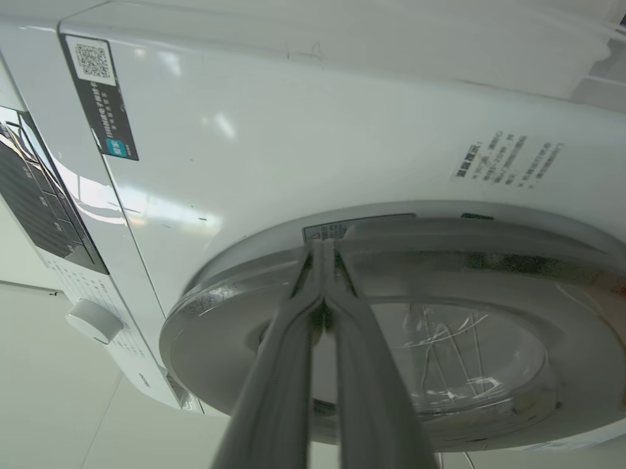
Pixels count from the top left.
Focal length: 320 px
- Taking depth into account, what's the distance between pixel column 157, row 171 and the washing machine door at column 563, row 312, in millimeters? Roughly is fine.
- approximately 272mm
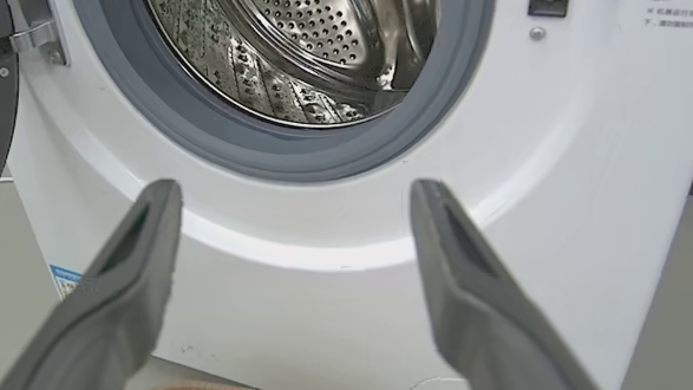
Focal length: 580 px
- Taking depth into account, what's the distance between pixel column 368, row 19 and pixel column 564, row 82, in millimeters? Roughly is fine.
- approximately 467mm
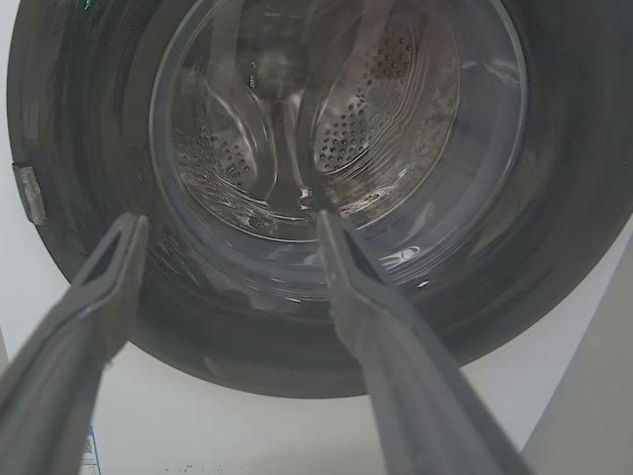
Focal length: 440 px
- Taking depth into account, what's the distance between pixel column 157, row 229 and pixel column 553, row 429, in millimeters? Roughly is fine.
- approximately 722mm
